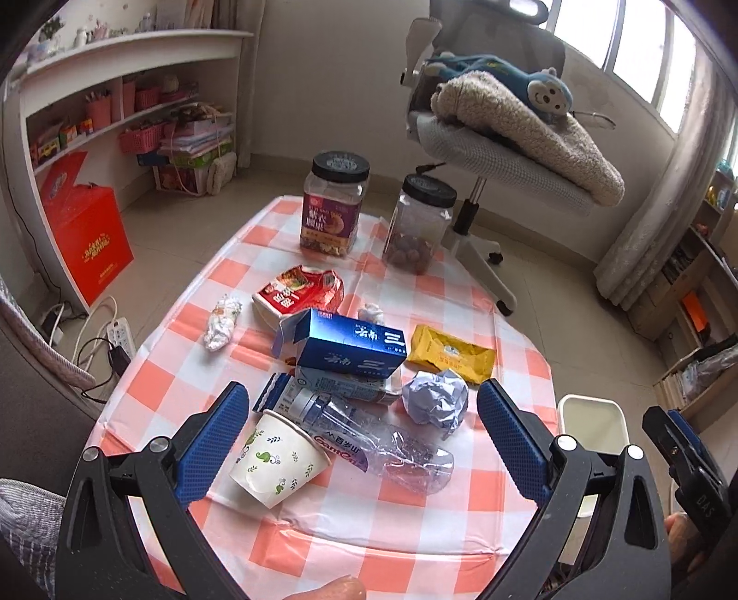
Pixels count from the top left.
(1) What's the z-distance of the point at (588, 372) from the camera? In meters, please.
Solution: Around 0.797 meters.
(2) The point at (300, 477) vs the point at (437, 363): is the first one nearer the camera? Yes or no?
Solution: Yes.
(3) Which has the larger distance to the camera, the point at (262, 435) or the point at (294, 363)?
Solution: The point at (294, 363).
